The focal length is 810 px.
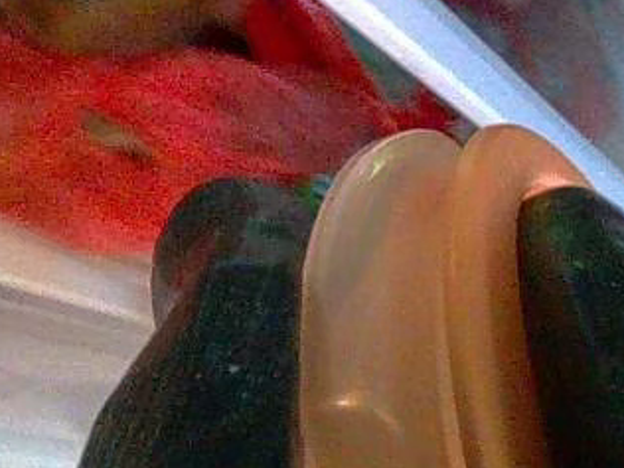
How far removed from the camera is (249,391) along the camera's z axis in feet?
0.202

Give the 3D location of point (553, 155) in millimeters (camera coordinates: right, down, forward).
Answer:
(32, -10, 104)

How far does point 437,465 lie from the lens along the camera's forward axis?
0.070 meters

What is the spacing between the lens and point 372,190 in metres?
0.089

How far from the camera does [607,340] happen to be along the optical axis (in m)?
0.063

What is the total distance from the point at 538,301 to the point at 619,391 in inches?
0.58

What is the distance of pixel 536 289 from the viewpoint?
2.92 inches

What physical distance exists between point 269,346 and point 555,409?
0.079ft

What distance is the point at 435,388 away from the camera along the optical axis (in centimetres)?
7.4

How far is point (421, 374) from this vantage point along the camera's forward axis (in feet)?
0.245

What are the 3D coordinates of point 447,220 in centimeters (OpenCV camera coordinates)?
(1.5, -0.2, 8.7)

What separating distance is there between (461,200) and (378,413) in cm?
2.6

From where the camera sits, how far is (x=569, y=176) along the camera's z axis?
103 millimetres

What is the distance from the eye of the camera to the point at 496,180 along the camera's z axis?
91 millimetres

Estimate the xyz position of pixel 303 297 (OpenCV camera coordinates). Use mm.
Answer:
(-1, 6, 76)
